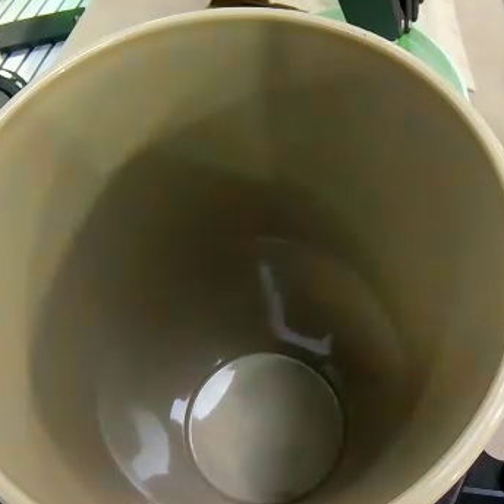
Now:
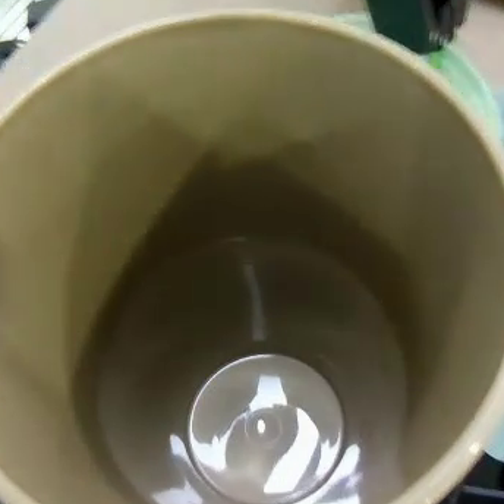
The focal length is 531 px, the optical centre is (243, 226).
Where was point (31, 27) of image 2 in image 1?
[2, 52]
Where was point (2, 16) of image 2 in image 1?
out of view
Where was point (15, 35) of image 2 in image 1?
out of view
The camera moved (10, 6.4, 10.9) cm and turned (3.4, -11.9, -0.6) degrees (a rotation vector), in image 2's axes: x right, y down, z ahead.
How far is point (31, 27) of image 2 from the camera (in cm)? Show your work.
Match in image 1: (2, 52)
Lens distortion: too large to triangulate
Depth by eye ≈ 68.7 cm
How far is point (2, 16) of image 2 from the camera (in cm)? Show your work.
Match in image 1: out of view, so can't triangulate
Depth by eye ≈ 71.8 cm
